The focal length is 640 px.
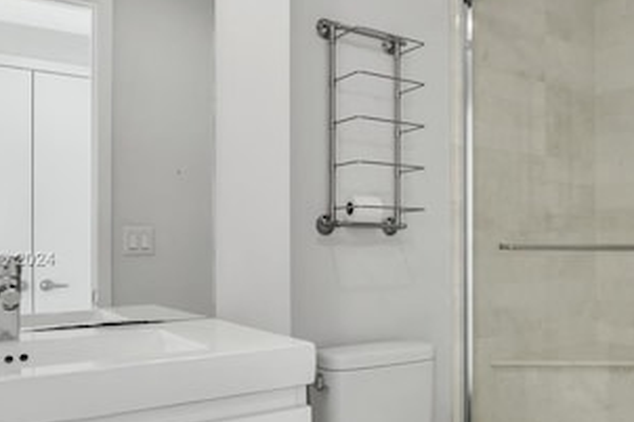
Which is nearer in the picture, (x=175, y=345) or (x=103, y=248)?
(x=175, y=345)

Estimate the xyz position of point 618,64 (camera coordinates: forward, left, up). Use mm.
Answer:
(1956, -967, 478)

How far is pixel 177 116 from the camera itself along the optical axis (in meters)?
1.70

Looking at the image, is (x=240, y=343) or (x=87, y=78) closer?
(x=240, y=343)

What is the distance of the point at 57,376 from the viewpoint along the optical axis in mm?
963

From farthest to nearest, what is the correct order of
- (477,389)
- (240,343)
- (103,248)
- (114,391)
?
(477,389) → (103,248) → (240,343) → (114,391)

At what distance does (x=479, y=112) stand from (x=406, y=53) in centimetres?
33

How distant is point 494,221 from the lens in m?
2.18

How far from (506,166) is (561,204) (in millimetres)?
232

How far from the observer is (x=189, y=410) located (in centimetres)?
105

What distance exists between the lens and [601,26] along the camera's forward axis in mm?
2002

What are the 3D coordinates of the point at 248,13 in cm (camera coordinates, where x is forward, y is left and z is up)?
(179, 16, 51)

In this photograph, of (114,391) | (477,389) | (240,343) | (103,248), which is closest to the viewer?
(114,391)

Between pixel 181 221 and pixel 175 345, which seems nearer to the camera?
pixel 175 345

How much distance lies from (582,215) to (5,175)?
1.61 meters

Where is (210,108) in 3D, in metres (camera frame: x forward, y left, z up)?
(1.74, 0.25, 0.25)

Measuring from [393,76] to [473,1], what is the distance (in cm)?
45

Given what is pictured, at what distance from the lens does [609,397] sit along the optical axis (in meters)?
1.87

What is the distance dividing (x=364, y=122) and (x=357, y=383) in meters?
0.81

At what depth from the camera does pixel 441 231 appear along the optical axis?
85.7 inches

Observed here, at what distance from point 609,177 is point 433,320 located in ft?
2.48

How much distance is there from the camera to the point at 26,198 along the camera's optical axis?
59.7 inches

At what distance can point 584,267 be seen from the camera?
2.02 meters
